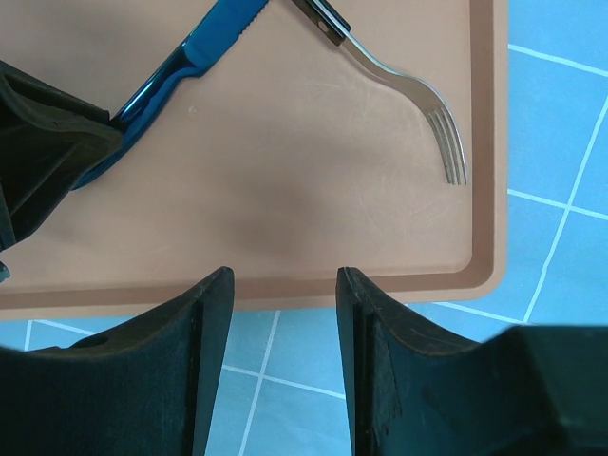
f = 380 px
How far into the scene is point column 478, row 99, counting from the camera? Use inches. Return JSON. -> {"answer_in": 8.2}
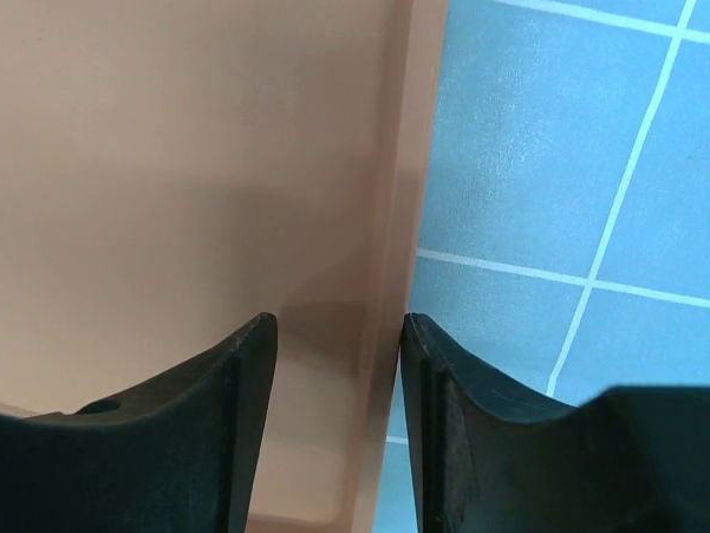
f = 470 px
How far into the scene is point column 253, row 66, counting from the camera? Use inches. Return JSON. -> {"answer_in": 5.4}
